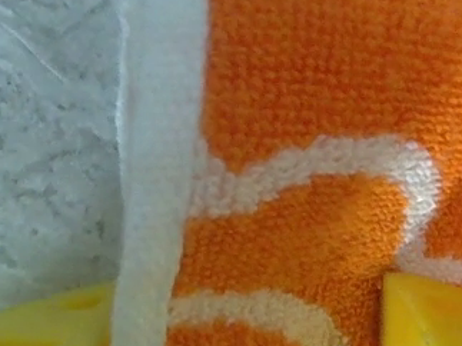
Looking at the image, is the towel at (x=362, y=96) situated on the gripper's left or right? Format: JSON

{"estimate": "right"}

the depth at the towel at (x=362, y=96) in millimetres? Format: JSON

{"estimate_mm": 79}

